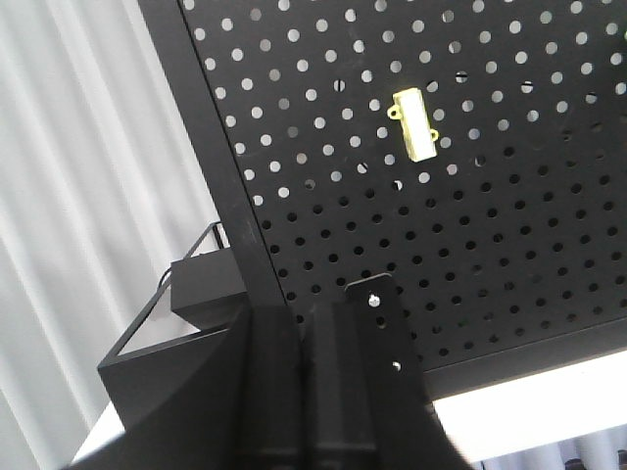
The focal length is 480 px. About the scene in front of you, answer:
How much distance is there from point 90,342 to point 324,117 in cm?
103.3

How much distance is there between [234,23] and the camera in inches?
10.09

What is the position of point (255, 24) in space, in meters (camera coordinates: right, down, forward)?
(-0.025, -0.100, 0.256)

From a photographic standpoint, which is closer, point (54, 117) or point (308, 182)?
point (308, 182)

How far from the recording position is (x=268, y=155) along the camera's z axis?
273 mm

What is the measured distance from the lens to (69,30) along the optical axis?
0.948 m

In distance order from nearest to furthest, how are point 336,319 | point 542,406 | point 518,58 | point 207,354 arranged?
point 336,319 → point 518,58 → point 542,406 → point 207,354

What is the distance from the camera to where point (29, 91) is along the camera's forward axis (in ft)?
3.181

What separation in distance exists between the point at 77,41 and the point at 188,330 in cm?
80.1

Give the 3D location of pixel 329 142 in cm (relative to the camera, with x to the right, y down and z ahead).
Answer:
(1.5, -4.0, 27.1)

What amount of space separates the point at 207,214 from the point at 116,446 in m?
1.052

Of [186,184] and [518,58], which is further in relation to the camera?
[186,184]

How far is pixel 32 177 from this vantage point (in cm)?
100.8

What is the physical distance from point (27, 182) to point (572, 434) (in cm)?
104.9

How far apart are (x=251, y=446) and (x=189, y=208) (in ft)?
3.379

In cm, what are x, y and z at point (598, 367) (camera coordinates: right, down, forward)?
(18.0, 9.4, 29.7)

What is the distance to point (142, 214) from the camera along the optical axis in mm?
1035

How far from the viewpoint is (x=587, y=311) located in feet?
0.963

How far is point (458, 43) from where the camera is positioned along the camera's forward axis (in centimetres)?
25.7

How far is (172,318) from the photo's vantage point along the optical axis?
15.04 inches

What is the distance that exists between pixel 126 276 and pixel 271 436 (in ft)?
3.498

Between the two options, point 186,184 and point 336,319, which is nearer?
point 336,319

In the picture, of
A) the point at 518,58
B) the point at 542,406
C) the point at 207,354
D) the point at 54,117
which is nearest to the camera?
the point at 518,58
